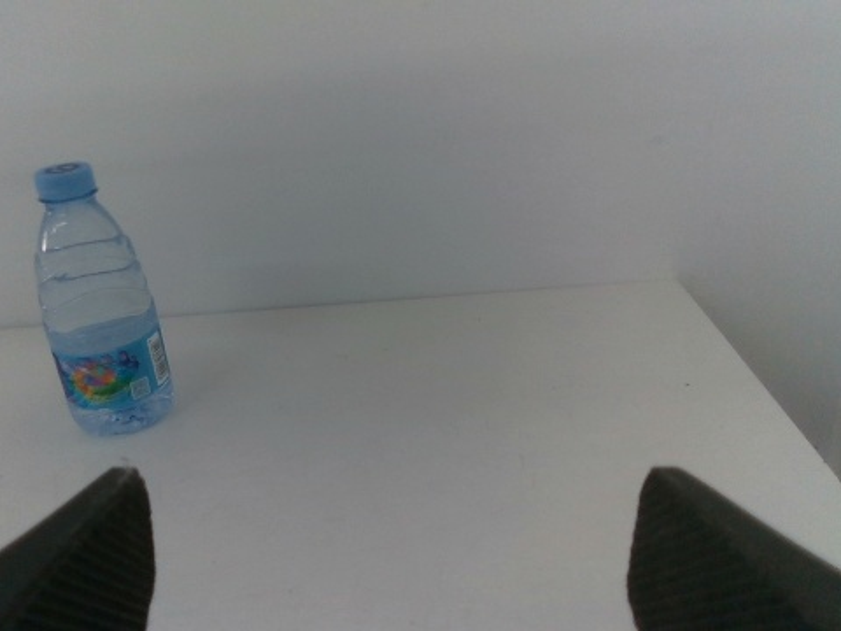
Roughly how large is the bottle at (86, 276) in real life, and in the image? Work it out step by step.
Real span ≈ 16.8 cm
Edge pixels: (53, 167), (134, 430)
Span in the image = √((134 − 53)² + (430 − 167)²) = 275 px
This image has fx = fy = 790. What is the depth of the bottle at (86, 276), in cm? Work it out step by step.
Distance from the camera = focal length × real span / span in the image = 790 × 16.8 / 275 = 48.3 cm
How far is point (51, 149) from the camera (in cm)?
61.1
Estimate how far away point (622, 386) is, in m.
0.505
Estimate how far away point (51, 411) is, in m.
0.545
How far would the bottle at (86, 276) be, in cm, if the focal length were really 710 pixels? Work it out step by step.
Distance from the camera = focal length × real span / span in the image = 710 × 16.8 / 275 = 43.4 cm
